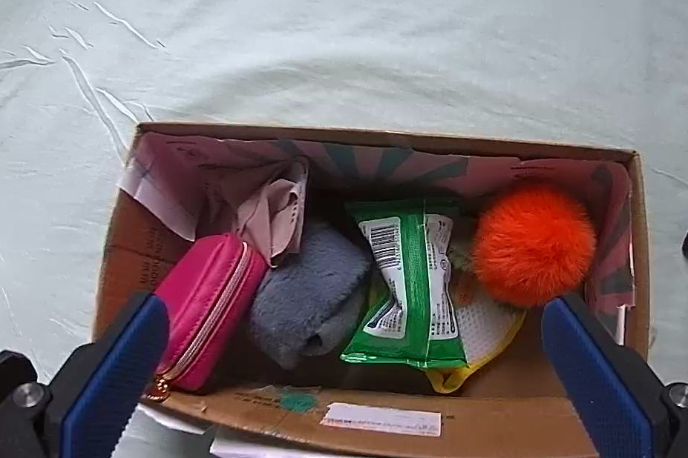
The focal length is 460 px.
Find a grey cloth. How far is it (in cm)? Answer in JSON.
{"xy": [307, 304], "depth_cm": 24.8}
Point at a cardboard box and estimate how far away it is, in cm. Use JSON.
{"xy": [513, 415], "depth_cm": 22.5}
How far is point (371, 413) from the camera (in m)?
0.232
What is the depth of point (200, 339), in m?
0.228
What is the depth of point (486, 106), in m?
0.336
